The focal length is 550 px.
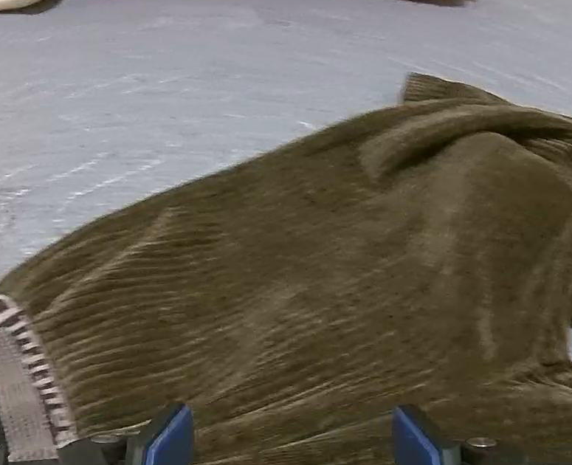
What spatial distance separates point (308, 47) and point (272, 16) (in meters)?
0.102

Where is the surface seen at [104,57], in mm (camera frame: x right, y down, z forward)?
(-205, -202, 583)

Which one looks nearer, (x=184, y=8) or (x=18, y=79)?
(x=18, y=79)

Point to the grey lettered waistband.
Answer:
(24,373)

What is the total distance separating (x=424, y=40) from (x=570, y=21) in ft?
1.132

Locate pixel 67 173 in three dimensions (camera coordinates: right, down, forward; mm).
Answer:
(-176, -51, 422)

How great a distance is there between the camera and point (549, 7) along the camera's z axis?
0.815 m

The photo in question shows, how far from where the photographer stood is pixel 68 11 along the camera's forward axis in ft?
2.297

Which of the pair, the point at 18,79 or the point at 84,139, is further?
the point at 18,79

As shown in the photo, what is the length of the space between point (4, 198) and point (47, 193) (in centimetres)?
3.7

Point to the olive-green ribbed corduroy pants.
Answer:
[386,262]

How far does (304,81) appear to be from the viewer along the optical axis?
1.785ft

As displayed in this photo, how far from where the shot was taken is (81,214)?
38.7 centimetres

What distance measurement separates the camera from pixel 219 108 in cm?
49.9

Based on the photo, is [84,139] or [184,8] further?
[184,8]

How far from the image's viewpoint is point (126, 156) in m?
0.441

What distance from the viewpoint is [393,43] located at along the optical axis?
24.90 inches

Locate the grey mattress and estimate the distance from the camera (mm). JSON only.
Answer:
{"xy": [91, 144], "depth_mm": 452}

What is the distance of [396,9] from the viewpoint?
0.725 m

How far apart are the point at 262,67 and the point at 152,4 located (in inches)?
10.17
